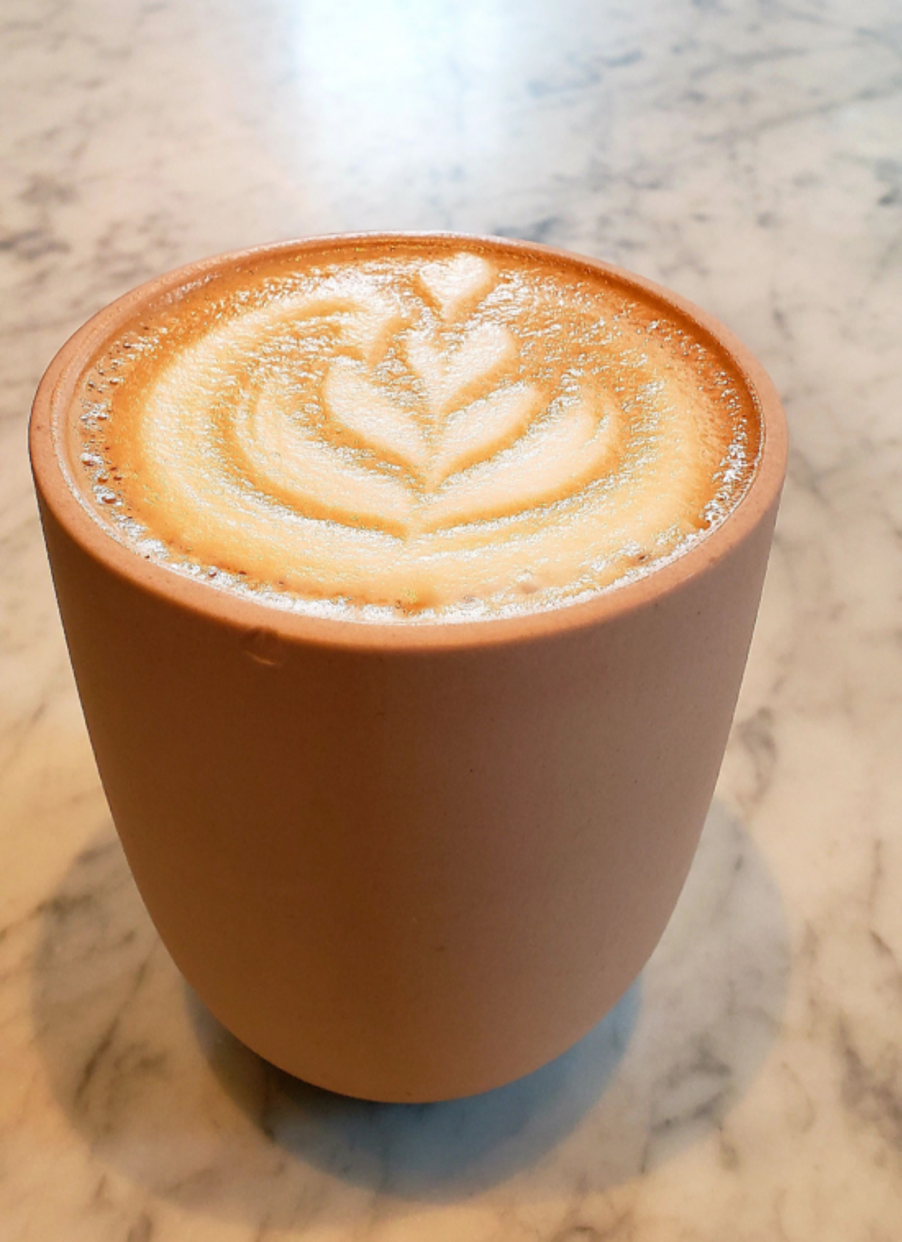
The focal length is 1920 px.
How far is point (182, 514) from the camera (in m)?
0.225
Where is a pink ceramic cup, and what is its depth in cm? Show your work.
Position in the image: (405, 778)
Opposite edges: (91, 719), (701, 824)
Span in the image = sqrt((701 - 91)**2 + (824 - 719)**2) = 619 px
True span ~ 7.1 cm
Distance = focal length * true span / span in the image = 1920 * 7.1 / 619 = 22.0 cm
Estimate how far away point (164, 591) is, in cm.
20.7
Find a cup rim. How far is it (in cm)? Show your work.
Position in the image: (391, 630)
Opposite edges: (30, 453), (778, 493)
Span in the image = sqrt((778 - 30)**2 + (493 - 453)**2) = 749 px
True span ~ 8.3 cm
Distance = focal length * true span / span in the image = 1920 * 8.3 / 749 = 21.3 cm
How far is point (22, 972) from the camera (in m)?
0.292
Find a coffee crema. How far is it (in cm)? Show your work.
Position in the image: (410, 430)
Opposite edges: (76, 430), (755, 430)
Span in the image = 755 - 76 = 679 px
True span ~ 8.5 cm
Distance = focal length * true span / span in the image = 1920 * 8.5 / 679 = 24.0 cm
